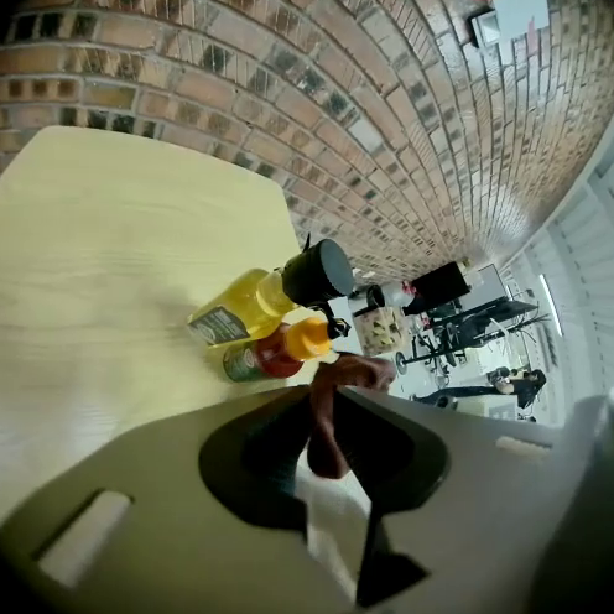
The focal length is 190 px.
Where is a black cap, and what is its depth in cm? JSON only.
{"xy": [318, 275], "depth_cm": 8.9}
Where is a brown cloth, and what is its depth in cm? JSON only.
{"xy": [379, 373], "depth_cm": 18.6}
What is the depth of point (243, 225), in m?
0.337
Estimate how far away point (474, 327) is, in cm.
225.2
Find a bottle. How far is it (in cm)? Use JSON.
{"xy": [249, 311], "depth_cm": 12.8}
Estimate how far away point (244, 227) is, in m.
0.338
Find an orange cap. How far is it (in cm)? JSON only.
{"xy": [307, 339], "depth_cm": 13.3}
